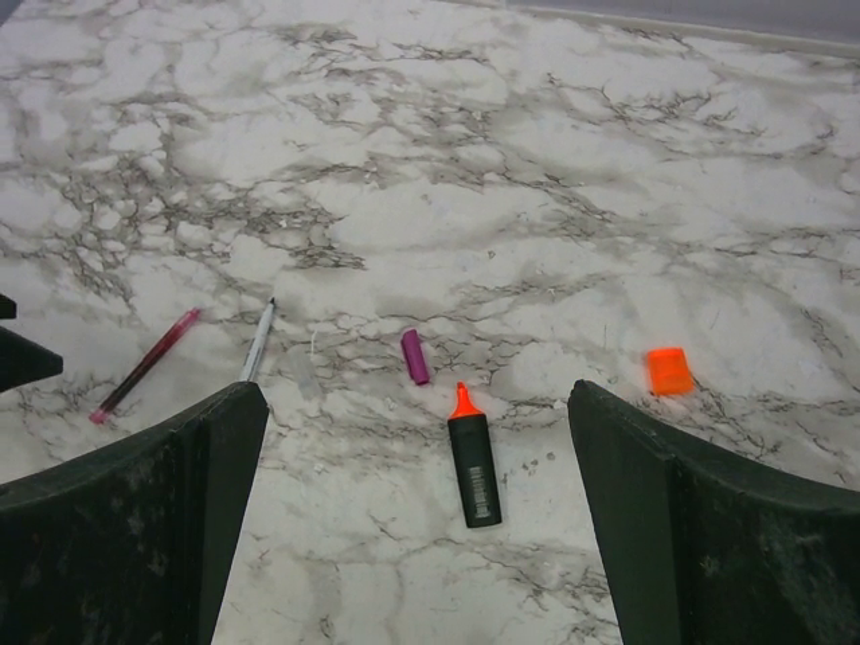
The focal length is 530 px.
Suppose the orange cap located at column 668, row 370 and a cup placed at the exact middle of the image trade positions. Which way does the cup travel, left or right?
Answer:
Right.
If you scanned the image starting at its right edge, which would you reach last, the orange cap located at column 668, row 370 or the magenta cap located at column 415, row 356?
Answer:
The magenta cap.
